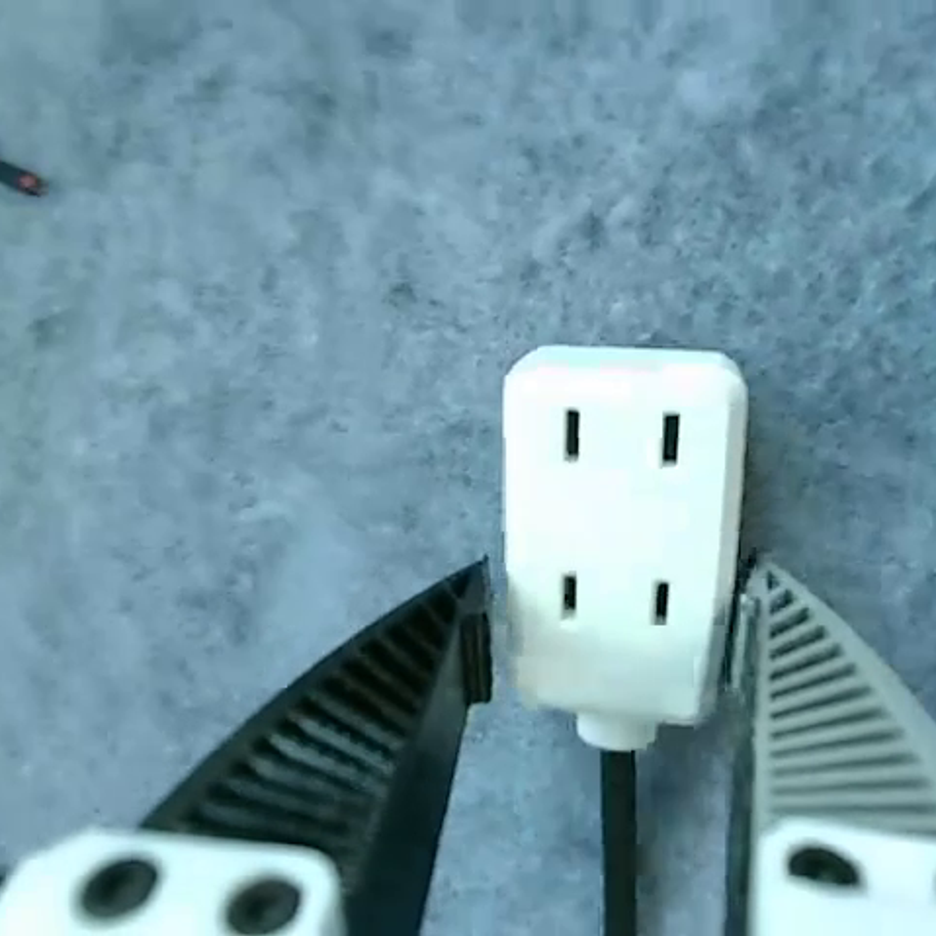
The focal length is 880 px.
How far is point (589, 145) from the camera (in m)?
0.121
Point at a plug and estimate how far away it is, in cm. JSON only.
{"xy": [622, 438], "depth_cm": 10.9}
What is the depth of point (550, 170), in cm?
12.3
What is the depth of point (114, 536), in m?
0.156
